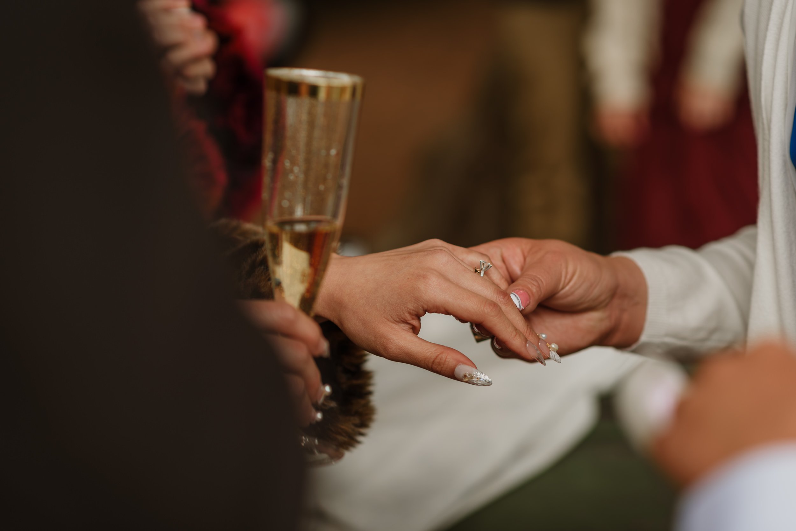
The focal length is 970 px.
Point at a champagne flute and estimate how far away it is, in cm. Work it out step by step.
Position in the image: (306, 173)
Endpoints: (296, 307), (315, 71)
Apparent size = sqrt((315 - 296)^2 + (307 - 71)^2) = 237 px
Actual size ≈ 14.0 cm
Depth = focal length * actual size / apparent size = 970 * 14.0 / 237 = 57.3 cm
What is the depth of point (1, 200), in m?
0.39
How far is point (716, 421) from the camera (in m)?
0.43
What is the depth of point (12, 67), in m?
0.40
